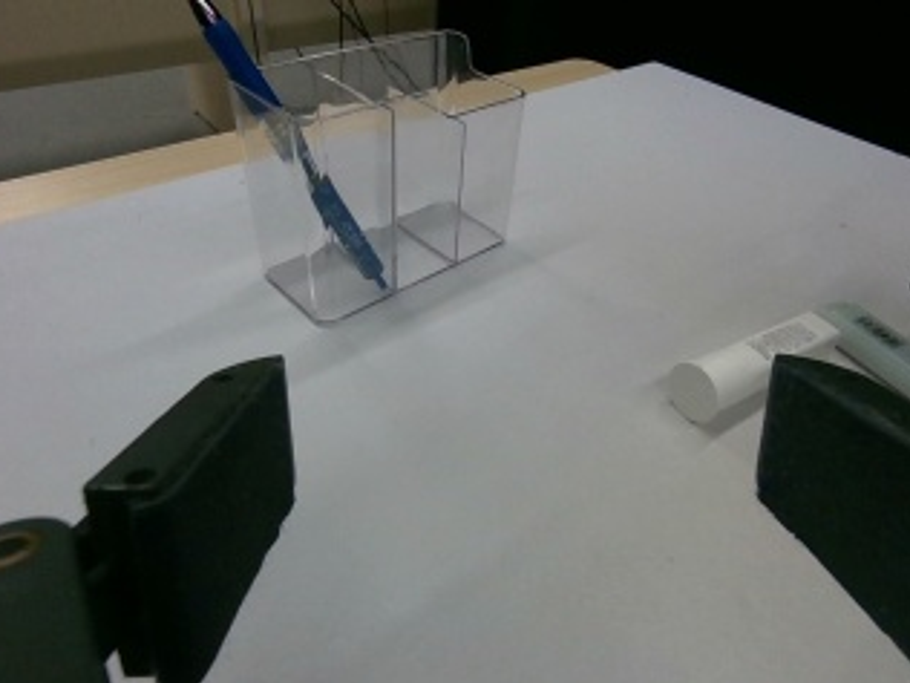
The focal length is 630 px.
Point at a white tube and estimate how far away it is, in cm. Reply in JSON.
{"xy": [721, 378], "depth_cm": 25.5}
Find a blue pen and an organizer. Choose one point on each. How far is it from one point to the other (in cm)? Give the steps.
Blue pen: pixel (220, 36), depth ≈ 24.5 cm
Organizer: pixel (395, 122), depth ≈ 25.7 cm
Offset across the image ≈ 7.5 cm
Depth offset = 25.7 − 24.5 = 1.2 cm
Total distance = √(offset across the image² + depth offset²) = √(7.5² + 1.2²) = 7.6 cm
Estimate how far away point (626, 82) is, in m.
0.59
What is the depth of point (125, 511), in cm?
6.3
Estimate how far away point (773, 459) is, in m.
0.09
